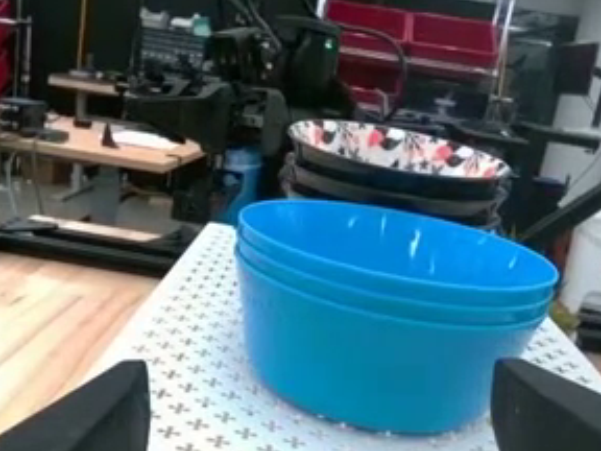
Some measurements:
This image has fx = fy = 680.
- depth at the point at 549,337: 36 cm.
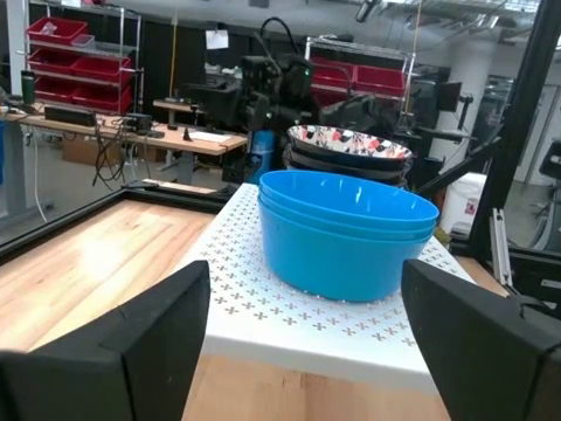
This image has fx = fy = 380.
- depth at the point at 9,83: 345 cm.
